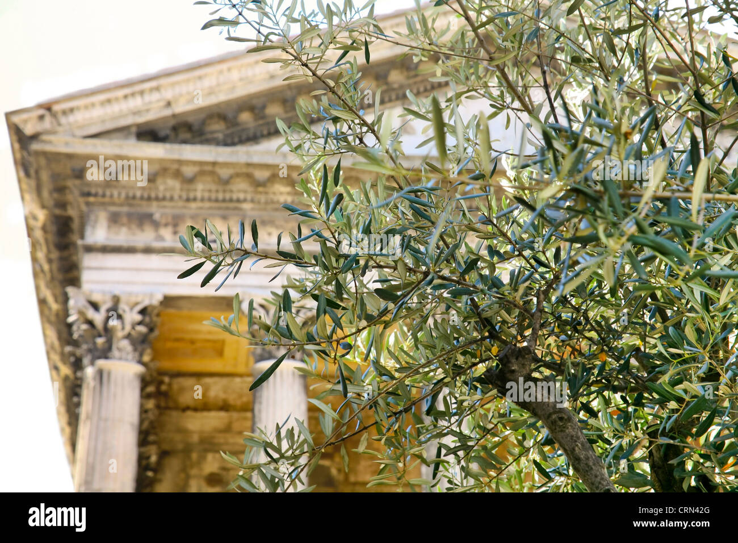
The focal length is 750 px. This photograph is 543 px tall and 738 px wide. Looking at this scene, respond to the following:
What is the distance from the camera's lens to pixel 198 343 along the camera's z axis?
13.1 metres

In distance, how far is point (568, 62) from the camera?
71.7 inches

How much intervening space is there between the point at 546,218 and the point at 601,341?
84cm

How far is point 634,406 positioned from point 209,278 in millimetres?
1041

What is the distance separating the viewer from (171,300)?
29.9ft

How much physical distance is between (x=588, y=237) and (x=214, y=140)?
8804 mm

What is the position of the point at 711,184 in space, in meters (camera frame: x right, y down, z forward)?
(0.78, -0.20, 1.69)

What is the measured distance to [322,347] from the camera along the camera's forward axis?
1.53 m

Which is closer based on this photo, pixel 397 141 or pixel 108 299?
pixel 397 141

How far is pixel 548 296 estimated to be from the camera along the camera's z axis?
1733mm

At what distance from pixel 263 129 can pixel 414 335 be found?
319 inches

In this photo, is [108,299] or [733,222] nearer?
[733,222]

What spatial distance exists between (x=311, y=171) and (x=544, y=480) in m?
1.13

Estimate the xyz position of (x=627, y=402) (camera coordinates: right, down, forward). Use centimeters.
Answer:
(66, 33, 190)

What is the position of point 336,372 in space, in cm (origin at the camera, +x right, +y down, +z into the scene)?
(-8, 24, 178)

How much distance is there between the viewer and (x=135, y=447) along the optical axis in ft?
27.6

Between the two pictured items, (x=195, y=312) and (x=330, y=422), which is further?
(x=195, y=312)

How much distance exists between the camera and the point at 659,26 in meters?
1.73

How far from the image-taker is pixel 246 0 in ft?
6.20

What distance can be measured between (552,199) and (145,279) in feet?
27.2

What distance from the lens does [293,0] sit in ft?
6.11
